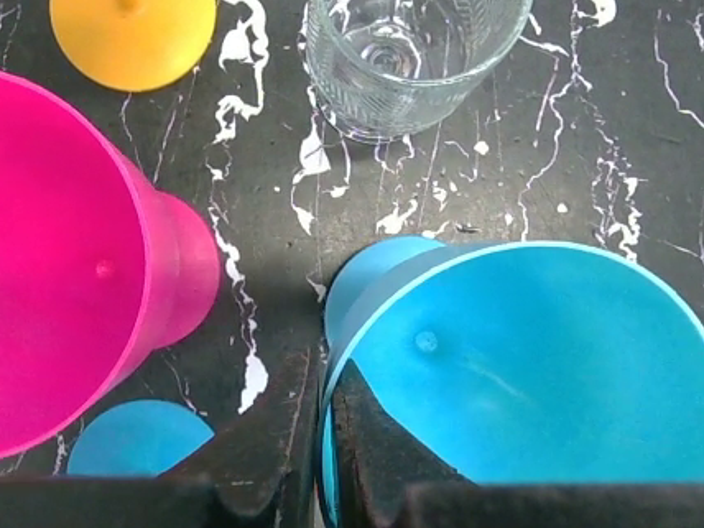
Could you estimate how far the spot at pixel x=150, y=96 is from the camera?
29.7 centimetres

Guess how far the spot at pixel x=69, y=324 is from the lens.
21.0 centimetres

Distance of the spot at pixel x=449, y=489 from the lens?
3.4 centimetres

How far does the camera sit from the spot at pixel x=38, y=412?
15.1 centimetres

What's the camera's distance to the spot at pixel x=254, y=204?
30.1 centimetres

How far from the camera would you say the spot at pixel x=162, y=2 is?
29.6 centimetres

